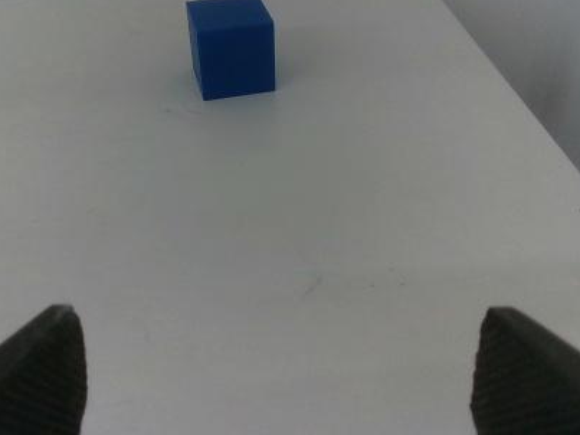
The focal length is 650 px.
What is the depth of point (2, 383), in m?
0.086
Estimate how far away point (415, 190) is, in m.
0.358
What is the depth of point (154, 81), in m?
0.475
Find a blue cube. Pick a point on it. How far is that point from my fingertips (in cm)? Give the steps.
Where the fingertips would meet: pixel (284, 347), depth: about 11.9 cm
Blue cube: pixel (233, 48), depth: about 42.7 cm
Forward = object depth - fingertip depth = 42.7 - 11.9 = 30.8 cm
Right of the fingertips: about -1.6 cm
Down from the fingertips: about -11.4 cm
Distance = sqrt(forward^2 + right^2 + down^2) = sqrt(30.8^2 + (-1.6)^2 + (-11.4)^2) = 32.9 cm
